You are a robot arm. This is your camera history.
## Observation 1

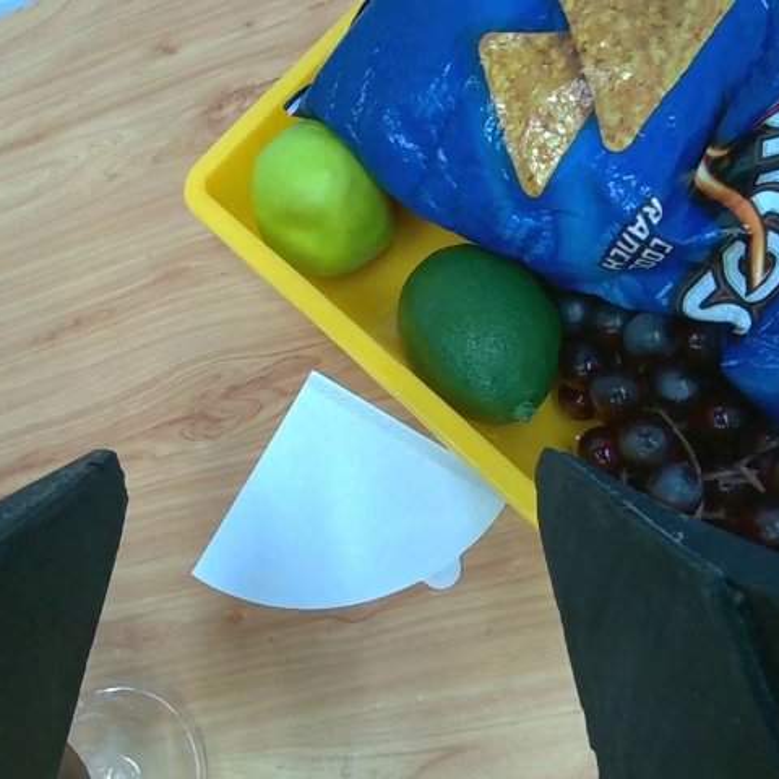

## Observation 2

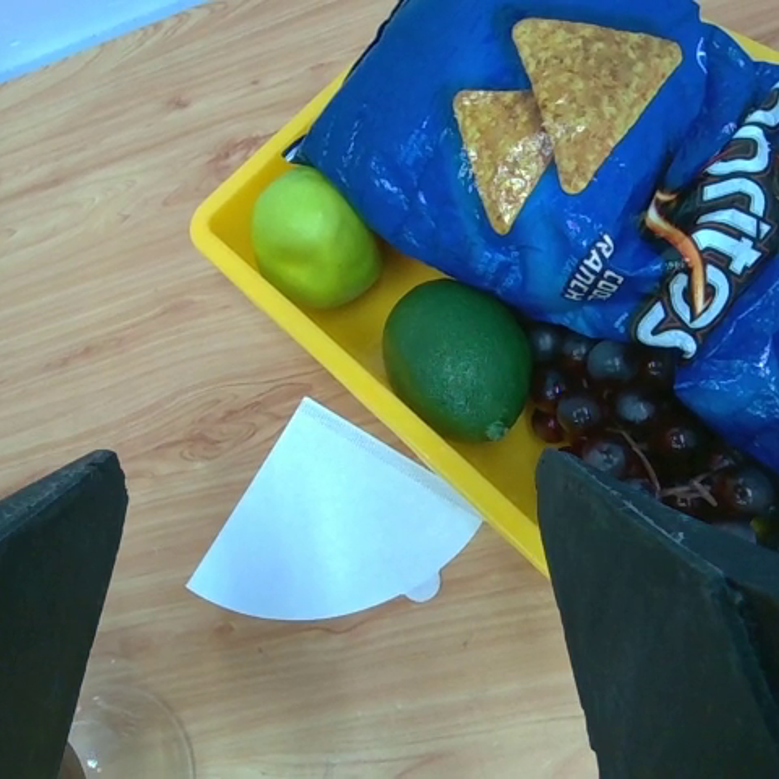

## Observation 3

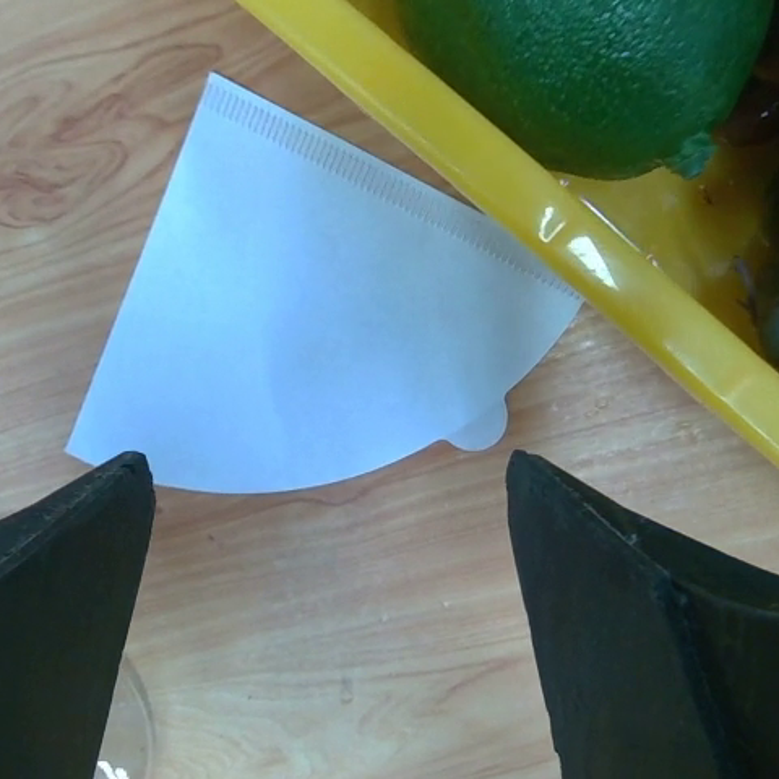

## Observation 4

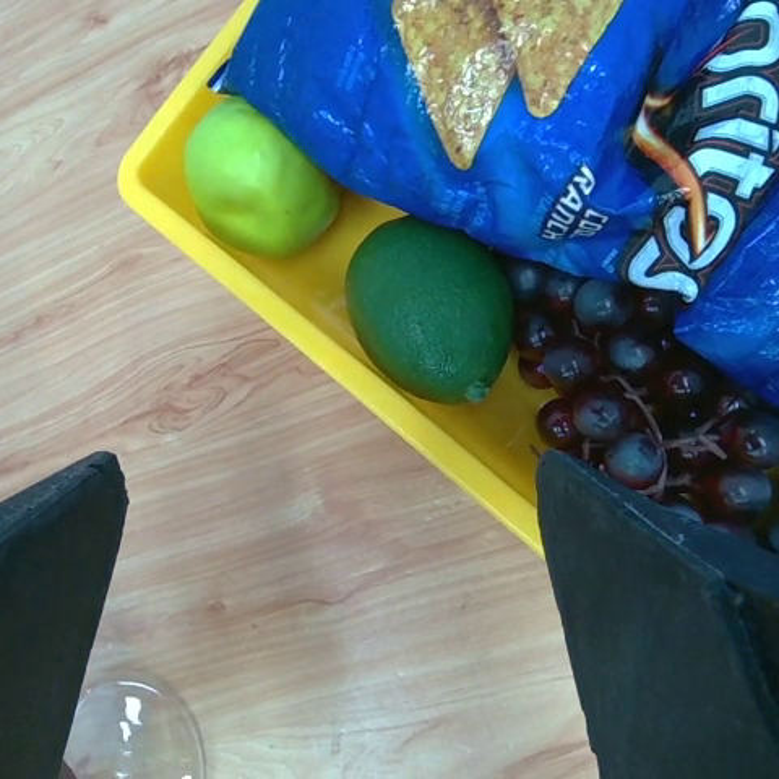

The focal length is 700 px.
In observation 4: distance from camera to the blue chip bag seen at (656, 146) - 0.21 metres.
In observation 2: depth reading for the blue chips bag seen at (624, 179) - 0.26 metres.
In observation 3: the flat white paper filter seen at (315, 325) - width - 0.11 metres.
